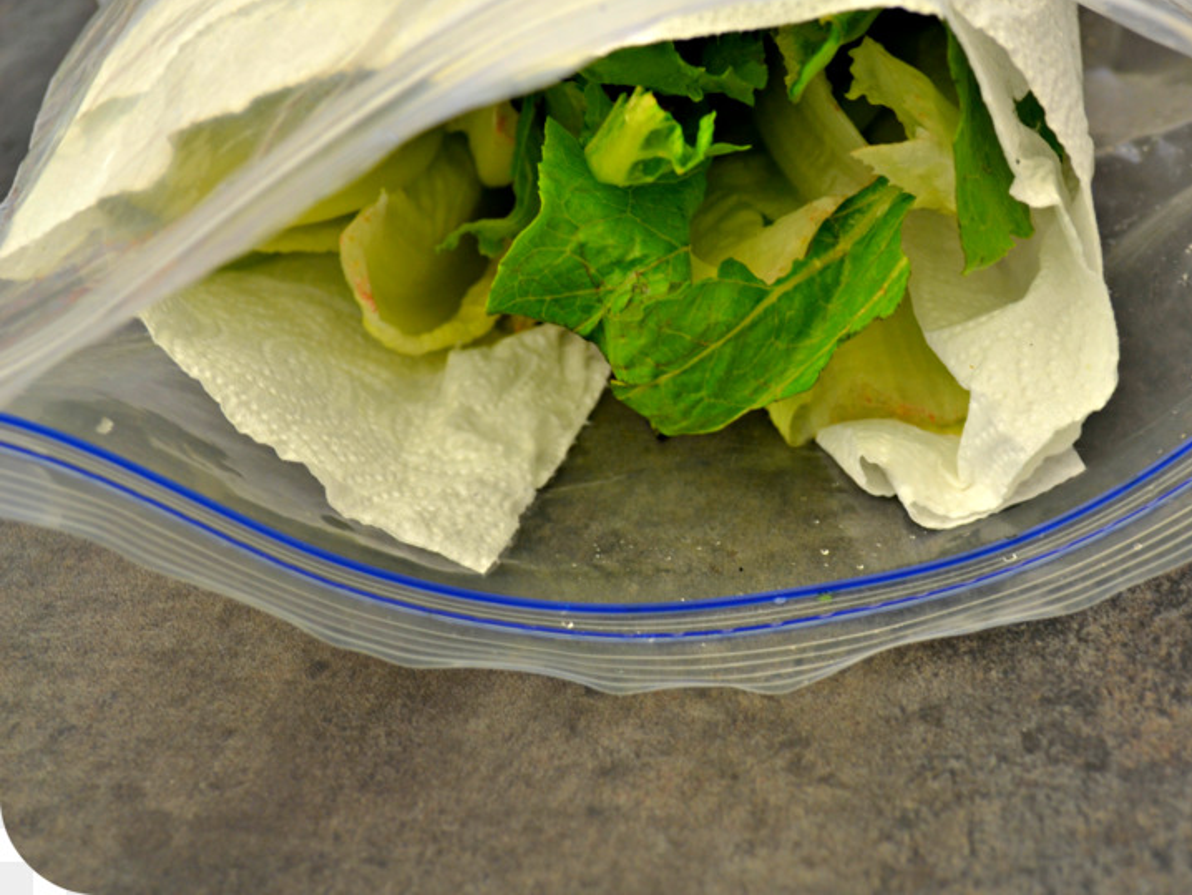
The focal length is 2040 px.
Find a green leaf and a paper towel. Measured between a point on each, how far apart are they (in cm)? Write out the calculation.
Green leaf: pixel (759, 321), depth: about 37.6 cm
Paper towel: pixel (384, 402), depth: about 39.2 cm
Offset across the image: about 7.4 cm
Depth offset = 39.2 - 37.6 = 1.6 cm
Total distance = sqrt(offset across the image^2 + depth offset^2) = sqrt(7.4^2 + 1.6^2) = 7.6 cm
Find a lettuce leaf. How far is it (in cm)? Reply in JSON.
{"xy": [684, 317], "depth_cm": 37.4}
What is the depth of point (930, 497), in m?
0.385
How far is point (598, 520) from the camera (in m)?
0.399
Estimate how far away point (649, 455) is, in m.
0.410
